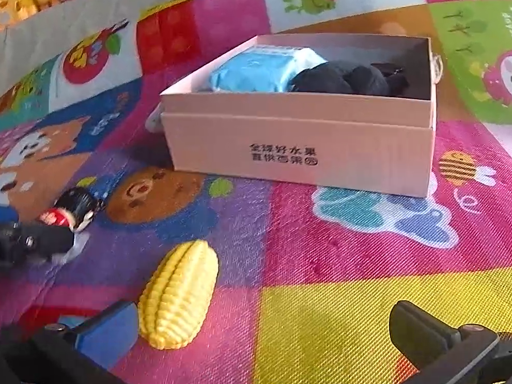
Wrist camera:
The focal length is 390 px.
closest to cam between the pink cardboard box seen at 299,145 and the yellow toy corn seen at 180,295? yellow toy corn
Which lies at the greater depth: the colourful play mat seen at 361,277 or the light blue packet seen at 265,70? light blue packet
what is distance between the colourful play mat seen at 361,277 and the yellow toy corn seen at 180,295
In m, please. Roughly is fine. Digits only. 0.09
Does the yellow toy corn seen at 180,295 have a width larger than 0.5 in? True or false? true
